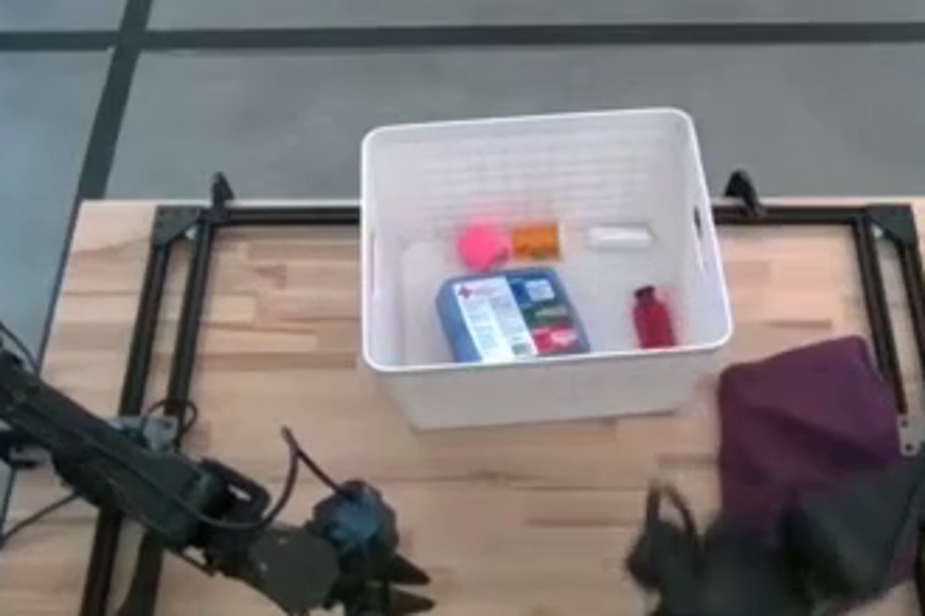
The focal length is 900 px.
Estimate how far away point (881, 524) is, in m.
0.582
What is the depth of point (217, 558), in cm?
71.5
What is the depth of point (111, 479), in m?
0.702
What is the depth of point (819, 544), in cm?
58.4
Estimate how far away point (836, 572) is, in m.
0.577
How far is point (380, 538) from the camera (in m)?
0.769
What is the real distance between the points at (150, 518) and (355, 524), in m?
0.168
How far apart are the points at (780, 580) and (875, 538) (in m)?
0.068
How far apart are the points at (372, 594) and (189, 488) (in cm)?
18.7
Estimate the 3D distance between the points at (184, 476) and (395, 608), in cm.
23.6
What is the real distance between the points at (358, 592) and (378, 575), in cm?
5.6
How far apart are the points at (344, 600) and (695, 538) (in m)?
0.318
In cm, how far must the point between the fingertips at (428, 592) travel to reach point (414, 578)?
1.9
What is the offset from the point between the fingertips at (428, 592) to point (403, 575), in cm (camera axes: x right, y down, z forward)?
-2.4, -1.7, -0.4
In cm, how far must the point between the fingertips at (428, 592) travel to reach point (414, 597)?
3.2
